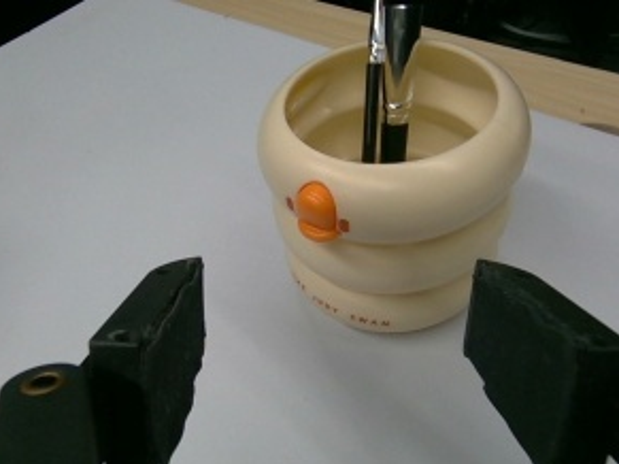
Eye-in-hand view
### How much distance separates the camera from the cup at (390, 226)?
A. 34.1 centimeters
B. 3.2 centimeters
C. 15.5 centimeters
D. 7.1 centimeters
C. 15.5 centimeters

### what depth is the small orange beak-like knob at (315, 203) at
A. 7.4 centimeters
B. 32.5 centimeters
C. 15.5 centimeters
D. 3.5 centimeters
C. 15.5 centimeters

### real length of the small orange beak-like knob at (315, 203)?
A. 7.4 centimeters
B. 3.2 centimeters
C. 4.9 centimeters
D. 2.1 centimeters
D. 2.1 centimeters

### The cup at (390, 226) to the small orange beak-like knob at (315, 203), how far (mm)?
26 millimeters

